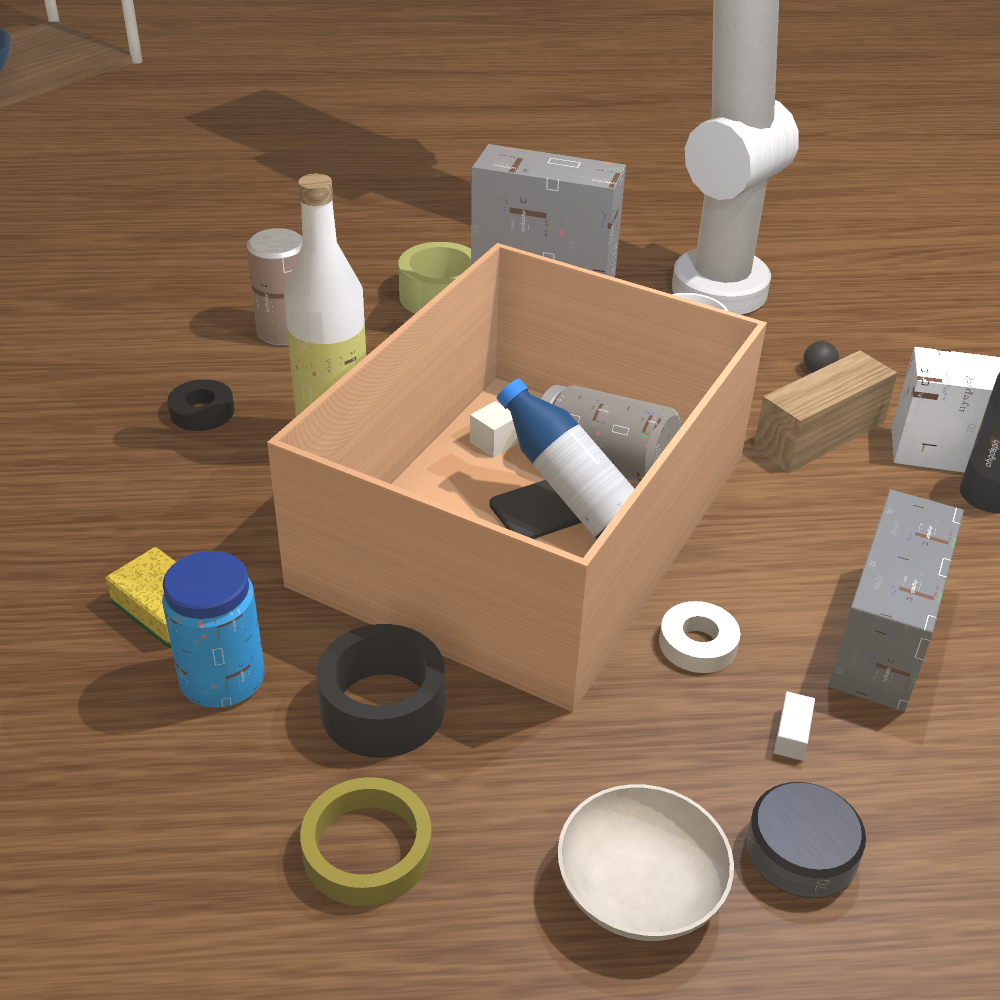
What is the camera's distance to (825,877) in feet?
3.02

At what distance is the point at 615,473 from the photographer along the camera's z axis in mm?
1198

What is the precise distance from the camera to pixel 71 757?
3.359 ft

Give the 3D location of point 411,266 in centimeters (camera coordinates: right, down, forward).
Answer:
(-10.9, -28.8, 156.3)

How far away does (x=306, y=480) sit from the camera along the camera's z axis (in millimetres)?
1073

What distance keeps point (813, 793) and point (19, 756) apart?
24.83 inches

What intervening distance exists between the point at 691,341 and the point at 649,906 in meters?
0.58

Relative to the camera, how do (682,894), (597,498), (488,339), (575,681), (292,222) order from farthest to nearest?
(292,222), (488,339), (597,498), (575,681), (682,894)

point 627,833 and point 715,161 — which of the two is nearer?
point 627,833

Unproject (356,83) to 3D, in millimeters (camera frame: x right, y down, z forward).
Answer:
(-235, -682, 2077)

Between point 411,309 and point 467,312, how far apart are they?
0.24m

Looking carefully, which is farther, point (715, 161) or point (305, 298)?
point (715, 161)

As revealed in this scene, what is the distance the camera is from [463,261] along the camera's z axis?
157.5 cm

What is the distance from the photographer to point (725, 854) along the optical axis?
0.93 m

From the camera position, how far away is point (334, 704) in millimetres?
1011

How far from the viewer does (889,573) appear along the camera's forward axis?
107.0 centimetres

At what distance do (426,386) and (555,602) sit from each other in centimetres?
36.6

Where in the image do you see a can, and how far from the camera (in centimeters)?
(805, 839), 94.1 centimeters

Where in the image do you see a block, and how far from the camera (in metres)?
(824, 410), 1.302 metres
